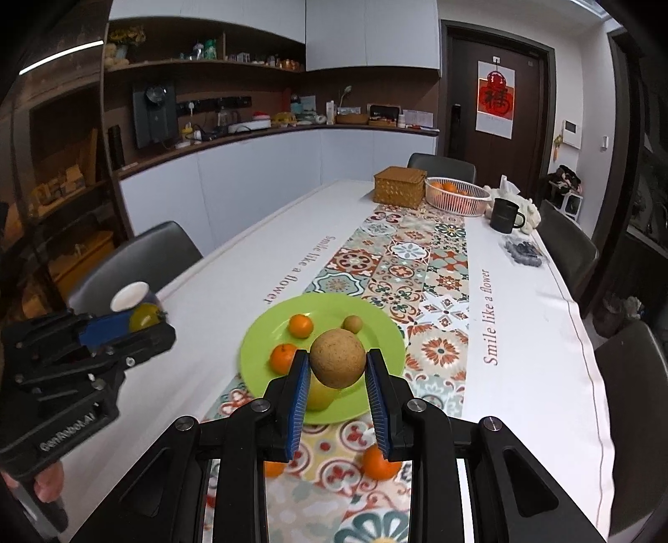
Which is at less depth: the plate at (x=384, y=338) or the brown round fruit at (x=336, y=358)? brown round fruit
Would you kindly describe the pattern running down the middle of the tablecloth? It is a patchwork of colourful decorative tiles with floral and geometric motifs.
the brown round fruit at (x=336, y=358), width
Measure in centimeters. 2.5
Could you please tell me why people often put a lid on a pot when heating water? A lid keeps heat and steam in, so the water boils sooner and less energy is used.
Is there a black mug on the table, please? Yes, there is.
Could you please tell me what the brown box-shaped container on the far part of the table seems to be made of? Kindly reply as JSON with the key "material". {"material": "wicker"}
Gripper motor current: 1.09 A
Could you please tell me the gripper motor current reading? The gripper motor current is 1.09 A.
